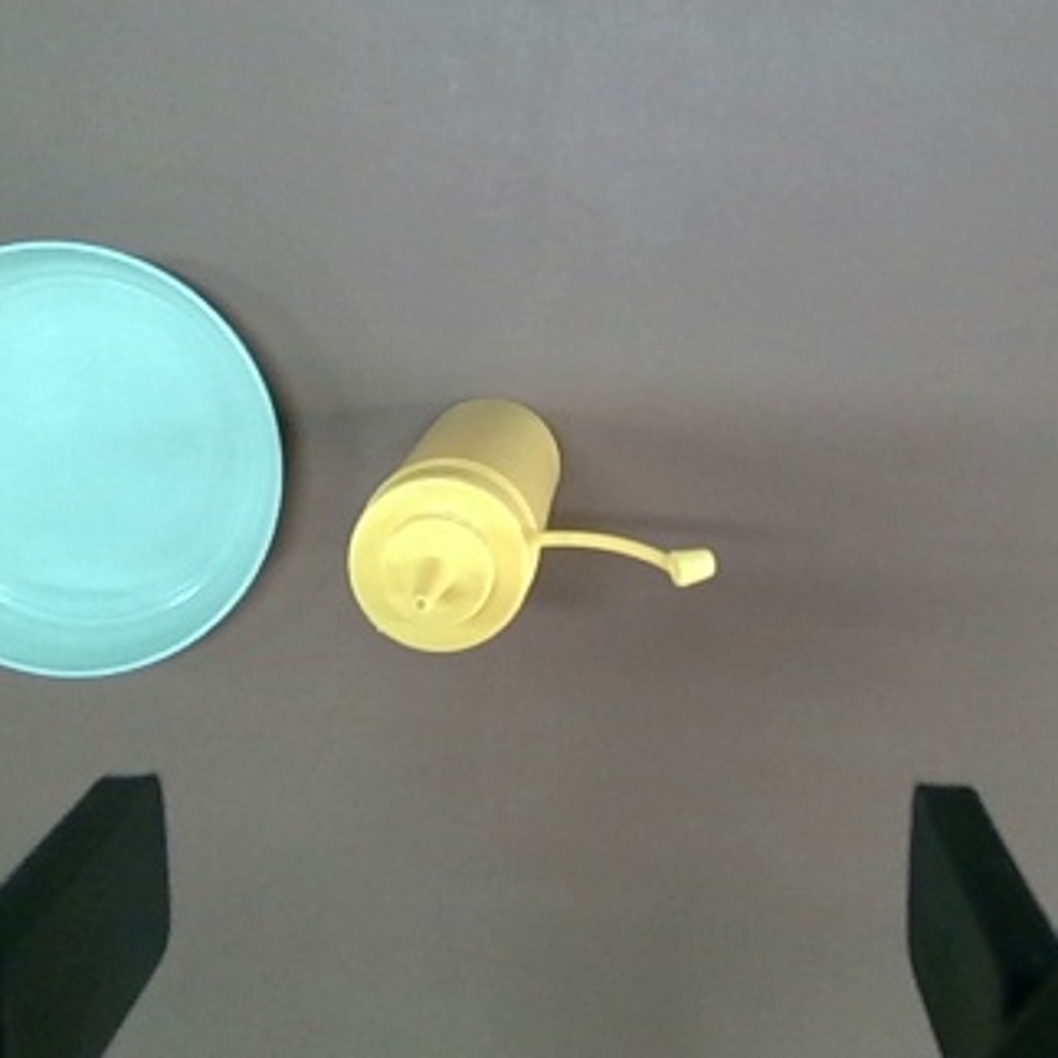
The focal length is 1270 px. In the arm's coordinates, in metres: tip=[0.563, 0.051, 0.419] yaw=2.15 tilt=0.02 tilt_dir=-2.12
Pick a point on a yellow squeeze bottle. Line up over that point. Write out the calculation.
Yellow squeeze bottle: at (447, 538)
Where the gripper would land: (609, 396)
Offset right in the picture ≈ -0.051 m
Offset up in the picture ≈ -0.024 m
Picture right, in the arm's axes = (cos(yaw), sin(yaw)) = (cos(2.15), sin(2.15)) = (-0.547, 0.837)
Picture up, in the arm's axes = (-sin(yaw), cos(yaw)) = (-0.837, -0.547)
Move = offset right * picture right + offset up * picture up = -0.051 * (-0.547, 0.837) + (-0.024) * (-0.837, -0.547) = (0.048, -0.030) m
Goal = tip + move = (0.563, 0.051) + (0.048, -0.030) = (0.611, 0.021) m
Distance to move = sqrt(0.048^2 + (-0.030)^2) = 0.057 m
Lined up to begin with (within 0.02 m)? 0.057 >= 0.02, so no
